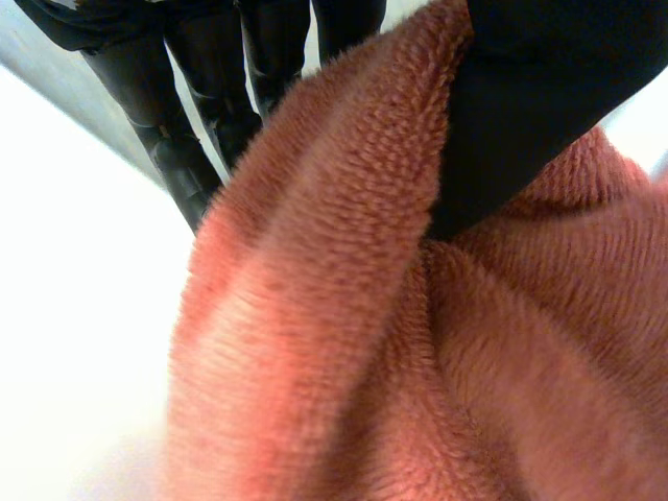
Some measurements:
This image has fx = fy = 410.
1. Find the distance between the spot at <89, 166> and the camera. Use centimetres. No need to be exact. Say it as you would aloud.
forty-five centimetres
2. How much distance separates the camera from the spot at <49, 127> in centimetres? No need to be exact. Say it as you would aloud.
forty-five centimetres
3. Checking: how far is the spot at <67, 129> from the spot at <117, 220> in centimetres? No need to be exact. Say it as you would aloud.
twelve centimetres
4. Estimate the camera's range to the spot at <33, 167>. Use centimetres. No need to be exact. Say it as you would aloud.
forty-three centimetres
